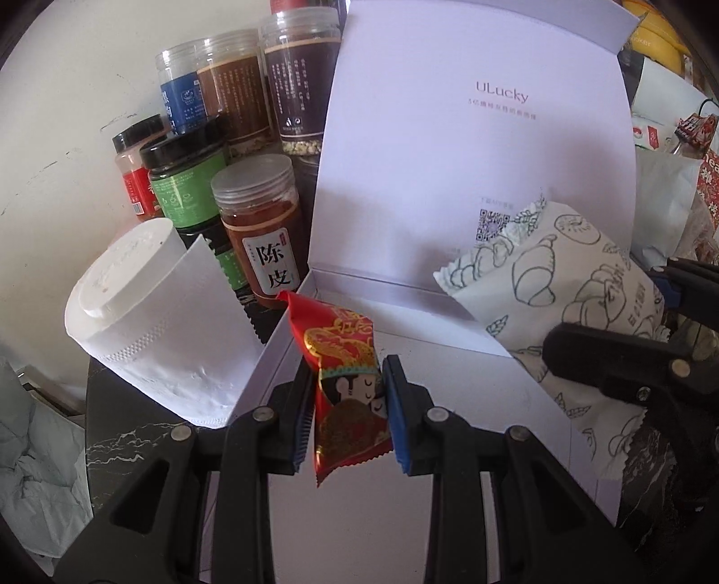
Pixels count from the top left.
> Which of point (411, 163) and point (354, 336) is at the greater distance from the camera?
point (411, 163)
> Between point (537, 149) and point (312, 158), how far is it?
0.159m
> If I'm looking through this camera, how far away is point (312, 158)?
0.193m
> From the camera, how far is point (538, 425)?
0.147m
> camera to point (319, 220) distance pls
0.177m
> Would you say point (208, 289) lies more than 0.2m from where the camera is?
no
